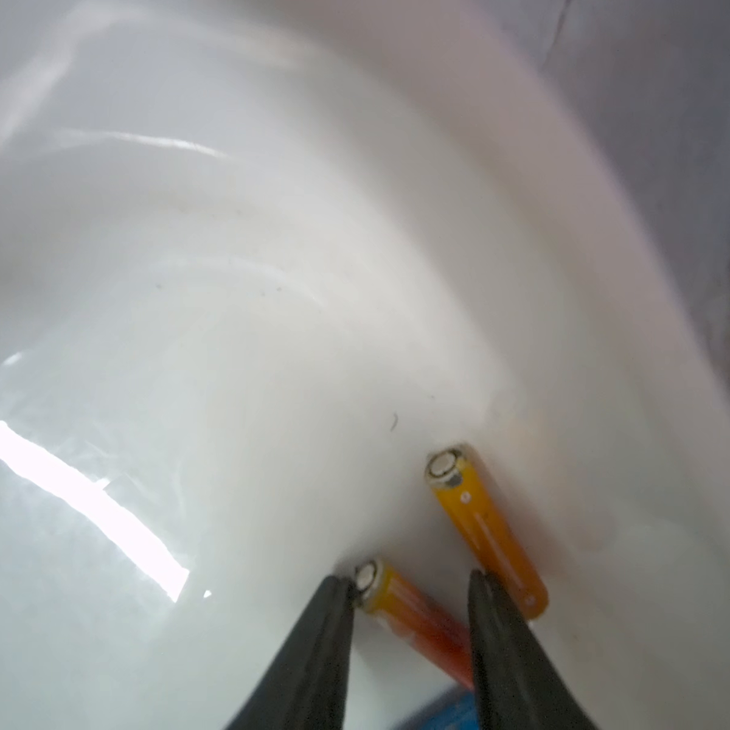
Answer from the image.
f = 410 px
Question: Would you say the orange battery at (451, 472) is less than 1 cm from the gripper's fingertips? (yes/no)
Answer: No.

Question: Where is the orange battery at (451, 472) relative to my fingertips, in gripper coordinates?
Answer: 0.7 cm to the right, 2.9 cm up and 0.6 cm forward.

